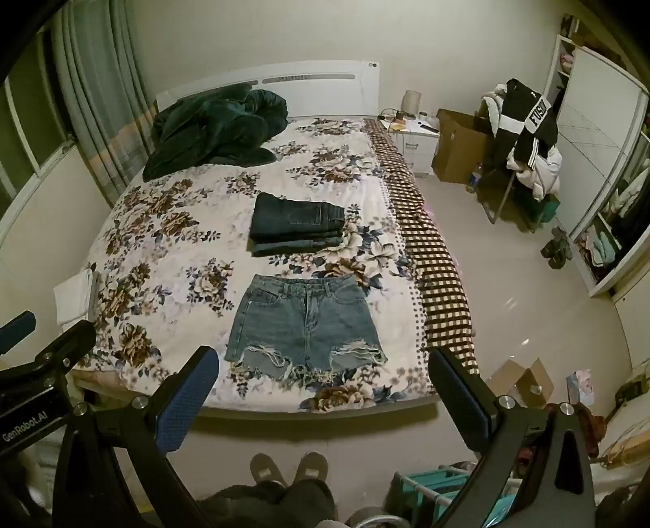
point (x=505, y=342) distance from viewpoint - 116.6cm
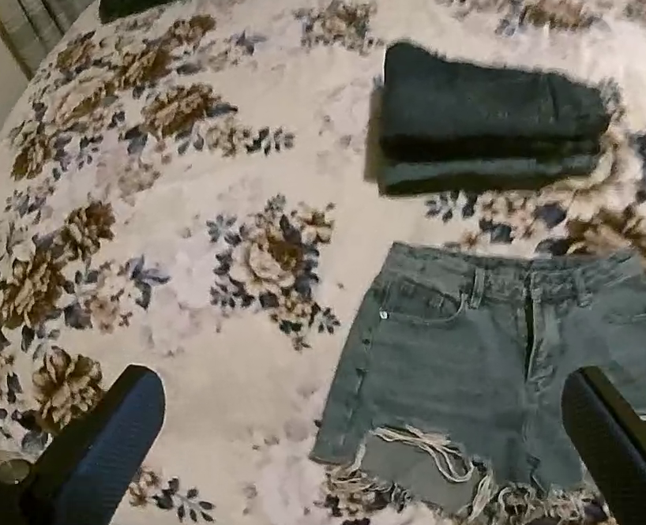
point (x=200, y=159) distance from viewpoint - 85.3cm
